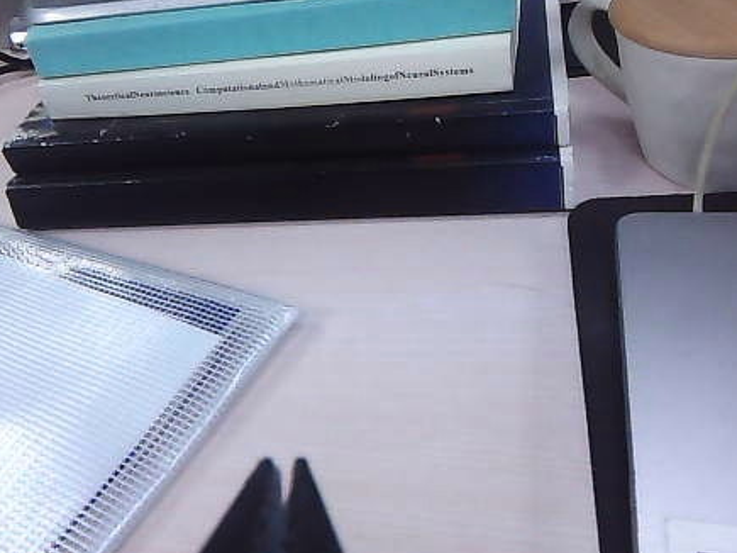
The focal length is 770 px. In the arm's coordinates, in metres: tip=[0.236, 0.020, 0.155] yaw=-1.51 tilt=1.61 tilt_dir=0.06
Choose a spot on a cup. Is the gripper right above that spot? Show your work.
Cup: at (675, 90)
Where the gripper would land: below the image
Gap right in the image: about 0.126 m
Gap up in the image: about 0.246 m
Image right, in the arm's axes = (cos(yaw), sin(yaw)) = (cos(-1.51), sin(-1.51)) = (0.061, -0.998)
Image up, in the arm's axes = (-sin(yaw), cos(yaw)) = (0.998, 0.061)
Move = gap right * image right + gap up * image up = 0.126 * (0.061, -0.998) + 0.246 * (0.998, 0.061) = (0.253, -0.111) m
New position = tip + move = (0.236, 0.020) + (0.253, -0.111) = (0.489, -0.091) m
Distance to move = sqrt(0.253^2 + (-0.111)^2) = 0.276 m
Lined up (within 0.02 m)? 0.276 >= 0.02, so no
